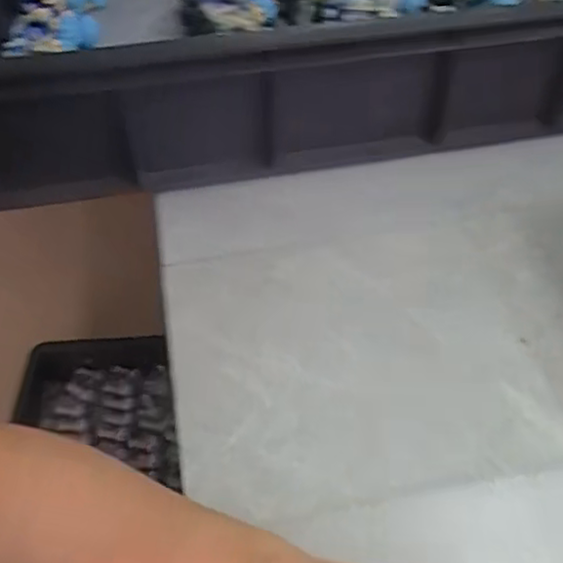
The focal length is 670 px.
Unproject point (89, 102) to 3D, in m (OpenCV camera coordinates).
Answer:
(-0.126, -0.118, 0.436)

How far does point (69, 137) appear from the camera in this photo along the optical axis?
461mm

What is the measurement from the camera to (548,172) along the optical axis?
0.51 metres

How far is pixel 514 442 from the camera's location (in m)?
0.37

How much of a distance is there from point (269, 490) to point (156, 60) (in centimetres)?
26.3

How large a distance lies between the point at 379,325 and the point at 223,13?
13.32 inches

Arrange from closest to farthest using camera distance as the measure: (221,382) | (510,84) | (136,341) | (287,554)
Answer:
(287,554)
(221,382)
(510,84)
(136,341)

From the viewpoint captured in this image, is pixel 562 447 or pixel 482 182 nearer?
pixel 562 447

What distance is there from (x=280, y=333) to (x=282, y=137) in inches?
6.59

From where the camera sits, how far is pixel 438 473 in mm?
353

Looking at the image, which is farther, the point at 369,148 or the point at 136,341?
the point at 136,341

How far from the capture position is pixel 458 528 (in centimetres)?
33.3

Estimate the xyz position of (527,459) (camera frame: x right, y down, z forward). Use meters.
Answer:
(0.129, 0.092, 0.358)

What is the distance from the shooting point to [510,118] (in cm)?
52.9

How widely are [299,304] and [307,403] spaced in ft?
0.23

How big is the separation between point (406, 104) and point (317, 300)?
0.560ft

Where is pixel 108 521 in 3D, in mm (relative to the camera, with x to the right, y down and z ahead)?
(-73, 101, 296)

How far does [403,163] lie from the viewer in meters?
0.52

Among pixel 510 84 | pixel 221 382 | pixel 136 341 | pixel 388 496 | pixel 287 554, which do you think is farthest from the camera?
pixel 136 341

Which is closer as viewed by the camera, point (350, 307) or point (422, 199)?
point (350, 307)

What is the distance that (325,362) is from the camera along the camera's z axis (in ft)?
1.33

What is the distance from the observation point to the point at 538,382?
39.6 centimetres

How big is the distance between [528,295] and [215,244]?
21.5 cm
